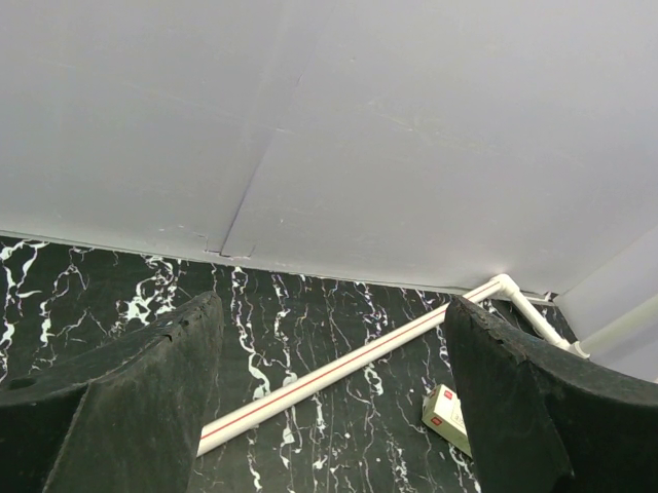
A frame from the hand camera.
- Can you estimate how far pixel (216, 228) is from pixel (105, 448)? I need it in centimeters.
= 56.3
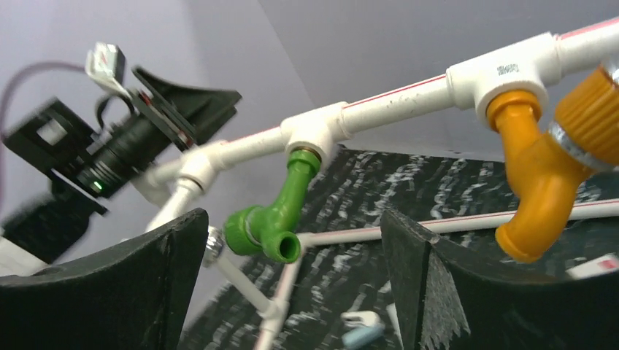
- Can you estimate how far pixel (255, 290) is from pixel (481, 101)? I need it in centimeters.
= 49.5
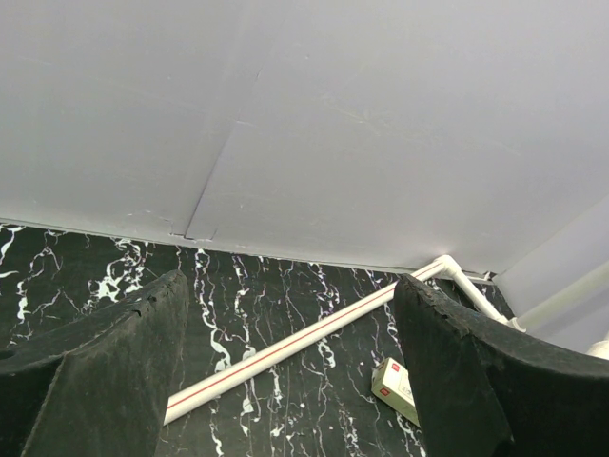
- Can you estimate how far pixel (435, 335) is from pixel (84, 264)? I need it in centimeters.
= 55.2
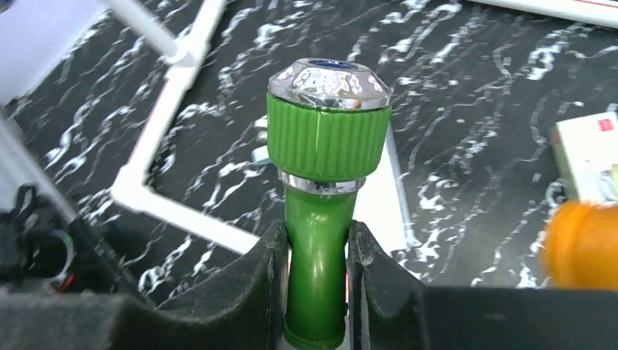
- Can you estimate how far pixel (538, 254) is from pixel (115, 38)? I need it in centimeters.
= 65.0
